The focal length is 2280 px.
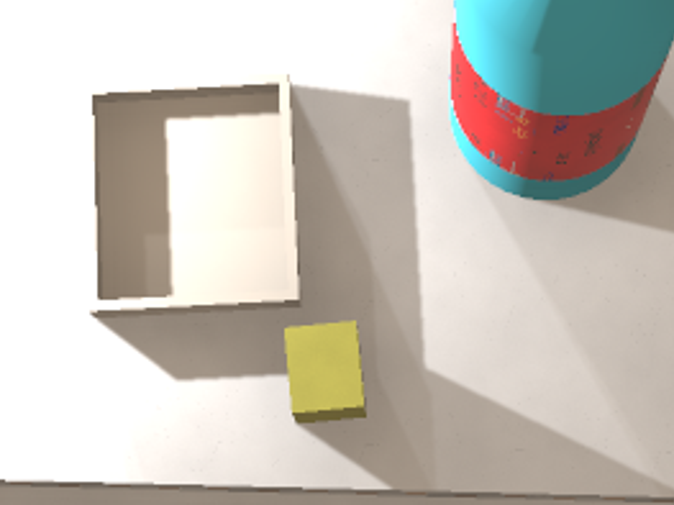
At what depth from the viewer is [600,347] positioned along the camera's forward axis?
102.8 cm

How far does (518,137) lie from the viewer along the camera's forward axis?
93.7 centimetres

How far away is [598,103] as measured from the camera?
876 mm

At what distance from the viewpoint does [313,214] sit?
1044 mm

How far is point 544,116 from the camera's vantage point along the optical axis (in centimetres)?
89.4

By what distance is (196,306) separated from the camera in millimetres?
1020

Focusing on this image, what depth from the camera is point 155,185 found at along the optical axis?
104.6 centimetres

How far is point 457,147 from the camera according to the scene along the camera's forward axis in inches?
41.24
